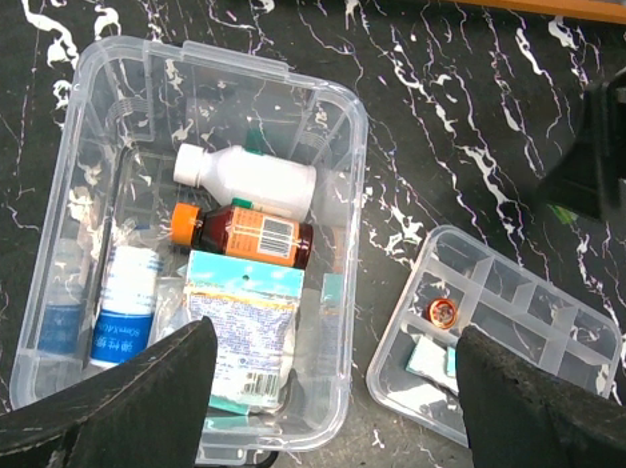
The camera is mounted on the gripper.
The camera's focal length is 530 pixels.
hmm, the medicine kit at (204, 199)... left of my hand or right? Horizontally, the medicine kit at (204, 199) is offset from the gripper to the left.
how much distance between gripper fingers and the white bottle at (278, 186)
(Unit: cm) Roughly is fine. The straight-line distance between the gripper tips and the white bottle at (278, 186) is 24 centimeters.
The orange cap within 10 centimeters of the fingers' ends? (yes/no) No
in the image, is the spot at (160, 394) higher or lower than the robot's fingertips In the image, the spot at (160, 394) appears lower than the robot's fingertips.
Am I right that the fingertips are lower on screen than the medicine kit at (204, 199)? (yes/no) Yes.
